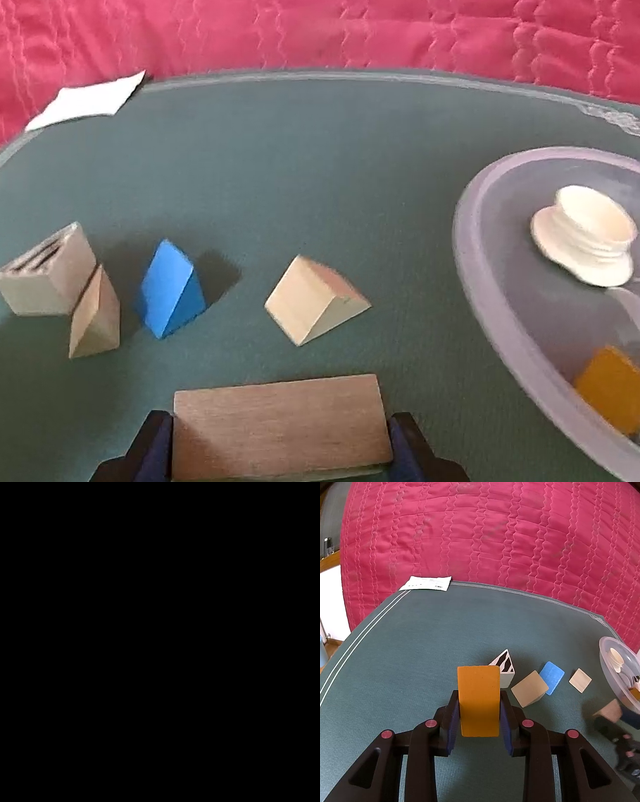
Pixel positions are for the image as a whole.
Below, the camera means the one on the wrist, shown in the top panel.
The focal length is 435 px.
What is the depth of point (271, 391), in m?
0.122
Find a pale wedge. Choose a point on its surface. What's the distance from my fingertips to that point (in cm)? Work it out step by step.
Where the fingertips would meet: pixel (282, 425), depth ~ 12.9 cm
Pale wedge: pixel (313, 301), depth ~ 17.9 cm
Forward = object depth - fingertip depth = 17.9 - 12.9 = 5.0 cm
Right of the fingertips ~ 1.3 cm
Down from the fingertips ~ -3.8 cm
Total distance = sqrt(forward**2 + right**2 + down**2) = sqrt(5.0**2 + 1.3**2 + (-3.8)**2) = 6.4 cm
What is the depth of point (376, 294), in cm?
19.7
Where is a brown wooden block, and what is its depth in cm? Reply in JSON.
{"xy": [278, 425], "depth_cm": 11.7}
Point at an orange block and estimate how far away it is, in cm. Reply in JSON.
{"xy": [619, 389], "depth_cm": 11.3}
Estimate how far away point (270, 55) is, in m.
0.453
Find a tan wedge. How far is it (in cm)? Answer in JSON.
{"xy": [98, 315], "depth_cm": 17.9}
